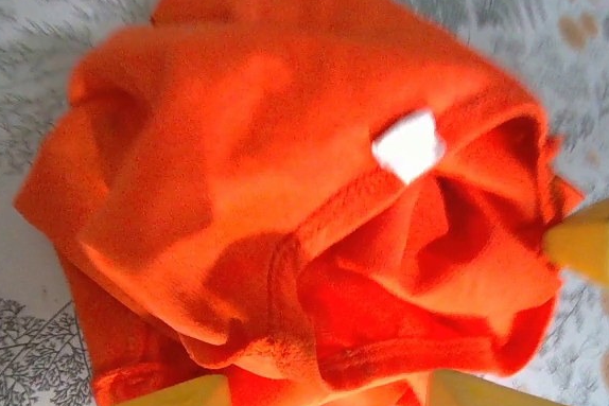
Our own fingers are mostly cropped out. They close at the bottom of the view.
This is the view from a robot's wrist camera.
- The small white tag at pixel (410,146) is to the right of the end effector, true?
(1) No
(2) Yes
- 2
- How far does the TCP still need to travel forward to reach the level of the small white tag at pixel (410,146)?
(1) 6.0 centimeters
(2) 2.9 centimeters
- 1
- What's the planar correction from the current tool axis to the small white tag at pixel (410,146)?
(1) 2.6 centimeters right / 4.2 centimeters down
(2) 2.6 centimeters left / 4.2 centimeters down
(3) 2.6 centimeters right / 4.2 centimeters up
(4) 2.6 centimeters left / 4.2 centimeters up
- 3
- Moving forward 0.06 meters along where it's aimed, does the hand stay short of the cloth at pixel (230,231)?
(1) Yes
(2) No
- 2
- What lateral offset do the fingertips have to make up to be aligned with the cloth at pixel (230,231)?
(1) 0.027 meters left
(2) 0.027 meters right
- 1
